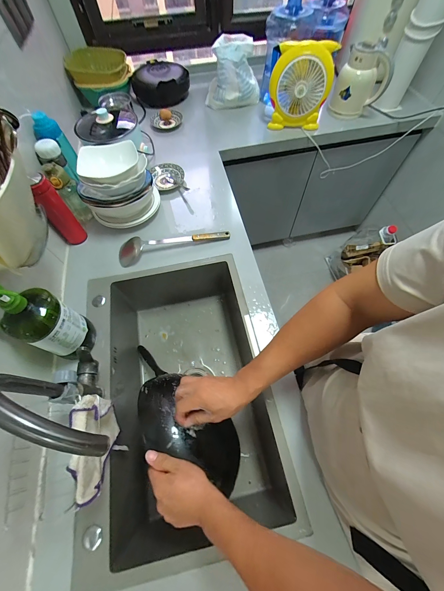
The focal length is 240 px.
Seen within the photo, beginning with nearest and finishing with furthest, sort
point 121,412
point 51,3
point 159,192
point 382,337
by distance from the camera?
point 382,337
point 121,412
point 159,192
point 51,3

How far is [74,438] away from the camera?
26.9 centimetres

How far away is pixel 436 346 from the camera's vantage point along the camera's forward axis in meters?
0.226

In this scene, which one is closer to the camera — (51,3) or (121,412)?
(121,412)

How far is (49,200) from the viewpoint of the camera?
2.206 feet

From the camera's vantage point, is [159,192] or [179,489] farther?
[159,192]

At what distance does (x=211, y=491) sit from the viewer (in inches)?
14.84

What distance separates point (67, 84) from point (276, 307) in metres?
1.653

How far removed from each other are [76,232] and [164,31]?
149.1cm

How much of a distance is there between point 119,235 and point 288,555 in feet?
2.854

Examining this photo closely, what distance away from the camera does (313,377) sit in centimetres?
53.0

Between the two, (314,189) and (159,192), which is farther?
(314,189)

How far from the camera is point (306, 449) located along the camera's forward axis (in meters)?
0.530

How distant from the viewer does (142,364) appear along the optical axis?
806 mm

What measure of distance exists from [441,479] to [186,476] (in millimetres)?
343

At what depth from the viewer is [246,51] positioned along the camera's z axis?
1.077 m

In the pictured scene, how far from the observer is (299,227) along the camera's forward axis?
1.854 meters

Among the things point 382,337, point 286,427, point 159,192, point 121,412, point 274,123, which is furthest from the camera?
point 274,123

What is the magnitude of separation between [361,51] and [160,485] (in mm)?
1665

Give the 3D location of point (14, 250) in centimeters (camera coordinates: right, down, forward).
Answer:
(-37.7, -8.2, 43.1)

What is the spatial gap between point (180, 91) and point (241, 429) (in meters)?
1.479

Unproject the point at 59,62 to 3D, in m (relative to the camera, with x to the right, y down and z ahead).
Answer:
(-0.748, -1.080, 1.096)

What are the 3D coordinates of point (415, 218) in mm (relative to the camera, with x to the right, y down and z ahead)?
(1257, -499, 1542)
